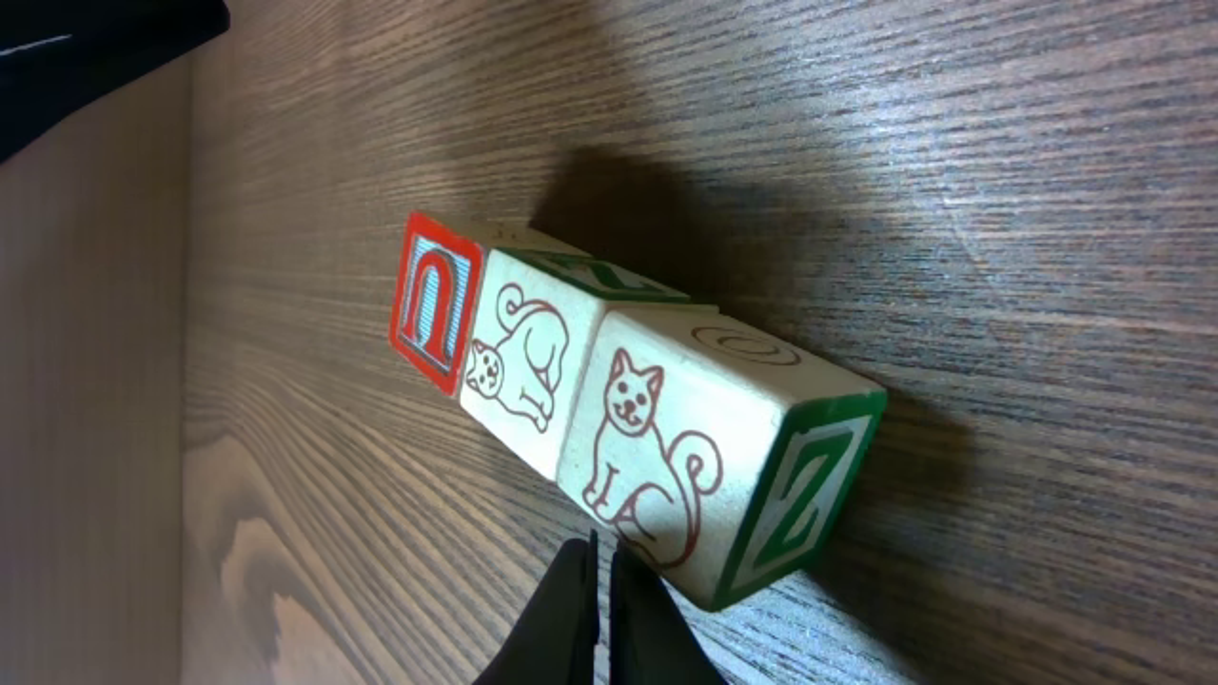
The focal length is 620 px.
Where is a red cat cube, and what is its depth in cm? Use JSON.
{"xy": [720, 434], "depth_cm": 7.3}
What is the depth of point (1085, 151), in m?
0.071
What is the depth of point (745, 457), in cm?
7.1
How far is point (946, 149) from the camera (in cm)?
8.2
